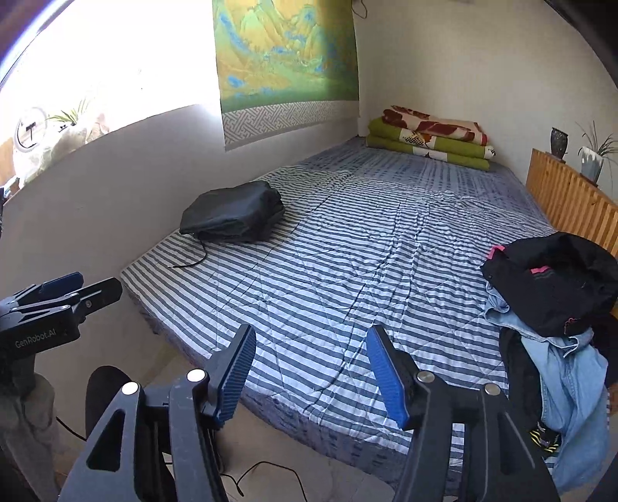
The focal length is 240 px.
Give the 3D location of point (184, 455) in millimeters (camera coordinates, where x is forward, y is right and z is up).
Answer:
(45, -35, -51)

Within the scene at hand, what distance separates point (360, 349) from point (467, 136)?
1.631m

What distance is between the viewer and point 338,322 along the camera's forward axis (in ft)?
1.437

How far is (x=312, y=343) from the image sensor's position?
40.6cm

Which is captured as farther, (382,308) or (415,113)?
(415,113)

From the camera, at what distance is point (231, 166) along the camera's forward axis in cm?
93.2

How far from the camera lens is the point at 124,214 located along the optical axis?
1.970ft

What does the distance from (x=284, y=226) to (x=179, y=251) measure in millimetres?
335

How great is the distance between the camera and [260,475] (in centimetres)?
58.4

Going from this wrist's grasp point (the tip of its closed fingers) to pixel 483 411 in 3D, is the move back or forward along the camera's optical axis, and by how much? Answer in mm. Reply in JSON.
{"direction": "back", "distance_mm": 72}

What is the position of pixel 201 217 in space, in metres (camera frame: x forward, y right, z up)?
(0.651, -0.318, 0.149)

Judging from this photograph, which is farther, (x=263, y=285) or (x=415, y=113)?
(x=415, y=113)

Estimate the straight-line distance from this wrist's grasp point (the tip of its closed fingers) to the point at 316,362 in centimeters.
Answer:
27.3

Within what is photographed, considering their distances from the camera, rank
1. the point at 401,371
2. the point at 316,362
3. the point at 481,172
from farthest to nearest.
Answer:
the point at 481,172
the point at 316,362
the point at 401,371

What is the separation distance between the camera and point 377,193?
88.8 cm

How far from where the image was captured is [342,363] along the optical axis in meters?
0.373

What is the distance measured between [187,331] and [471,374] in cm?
53.6

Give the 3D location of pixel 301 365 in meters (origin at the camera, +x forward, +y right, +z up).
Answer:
(0.374, -0.016, -0.156)

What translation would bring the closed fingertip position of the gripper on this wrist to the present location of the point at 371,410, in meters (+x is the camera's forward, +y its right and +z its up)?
(0.176, 0.087, -0.169)

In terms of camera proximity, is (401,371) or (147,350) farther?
(147,350)

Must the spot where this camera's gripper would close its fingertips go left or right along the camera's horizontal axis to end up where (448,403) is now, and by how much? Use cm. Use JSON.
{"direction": "right", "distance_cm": 4.5}

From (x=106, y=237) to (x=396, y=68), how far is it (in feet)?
7.104

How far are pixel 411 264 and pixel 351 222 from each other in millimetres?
241

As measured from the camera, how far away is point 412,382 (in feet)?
0.259

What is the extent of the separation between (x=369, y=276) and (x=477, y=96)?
1.910m

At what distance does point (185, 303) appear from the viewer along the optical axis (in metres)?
0.495

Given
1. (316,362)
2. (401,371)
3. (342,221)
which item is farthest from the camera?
(342,221)
